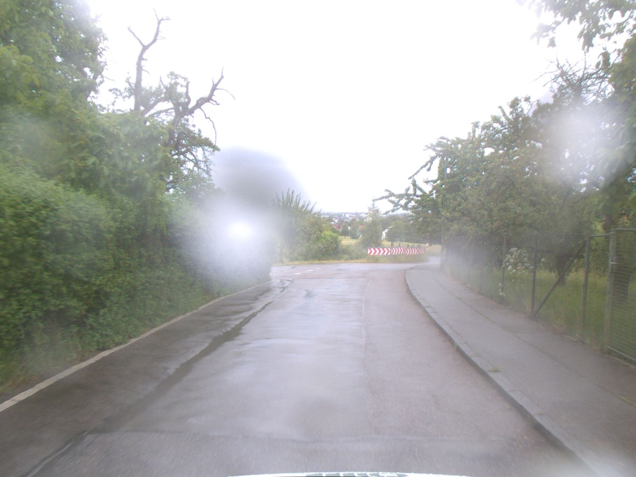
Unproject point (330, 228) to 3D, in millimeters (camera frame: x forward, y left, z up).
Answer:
(61743, -1247, 934)

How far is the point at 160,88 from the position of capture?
22.6 m

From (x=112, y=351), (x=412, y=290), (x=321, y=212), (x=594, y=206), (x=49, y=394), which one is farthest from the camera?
(x=321, y=212)

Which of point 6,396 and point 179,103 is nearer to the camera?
point 6,396

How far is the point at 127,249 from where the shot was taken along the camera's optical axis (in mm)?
9000

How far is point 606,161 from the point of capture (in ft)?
26.3

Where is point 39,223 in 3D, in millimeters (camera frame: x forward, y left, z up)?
(6255, 2708, 140)

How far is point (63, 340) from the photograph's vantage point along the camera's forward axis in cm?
725

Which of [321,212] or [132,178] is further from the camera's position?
[321,212]

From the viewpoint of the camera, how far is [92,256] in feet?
24.6

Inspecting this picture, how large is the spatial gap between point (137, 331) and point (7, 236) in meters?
3.73

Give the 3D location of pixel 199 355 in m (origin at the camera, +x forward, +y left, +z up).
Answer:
(8.20, 1.51, -1.41)

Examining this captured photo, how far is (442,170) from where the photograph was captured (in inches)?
1274

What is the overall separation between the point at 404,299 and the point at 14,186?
466 inches

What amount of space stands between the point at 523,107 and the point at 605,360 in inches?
287

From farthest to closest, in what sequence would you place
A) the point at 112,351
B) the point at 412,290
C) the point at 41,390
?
the point at 412,290
the point at 112,351
the point at 41,390

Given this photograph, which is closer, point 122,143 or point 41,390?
point 41,390

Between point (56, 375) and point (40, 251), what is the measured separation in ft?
4.13

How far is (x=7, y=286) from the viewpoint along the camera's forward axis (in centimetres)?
612

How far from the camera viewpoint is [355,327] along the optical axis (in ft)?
36.2

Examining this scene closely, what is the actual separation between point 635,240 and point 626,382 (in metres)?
1.98

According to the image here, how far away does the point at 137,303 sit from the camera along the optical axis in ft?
31.2

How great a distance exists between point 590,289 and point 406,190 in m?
24.5
